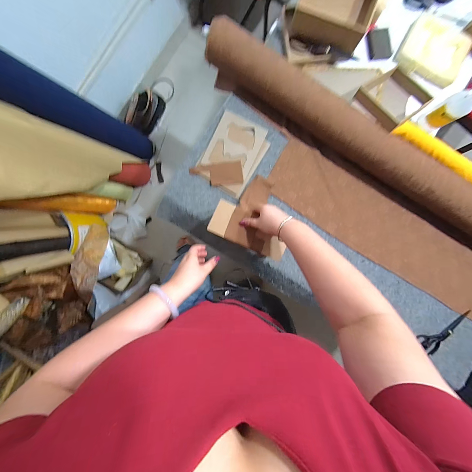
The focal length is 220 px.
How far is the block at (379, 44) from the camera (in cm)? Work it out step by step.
Edge pixels: (379, 28), (379, 60)
Physical size: about 11.0 cm
Size in the image = 60 - 28 = 32 px
Depth = focal length * physical size / size in the image = 220 * 11.0 / 32 = 75.6 cm
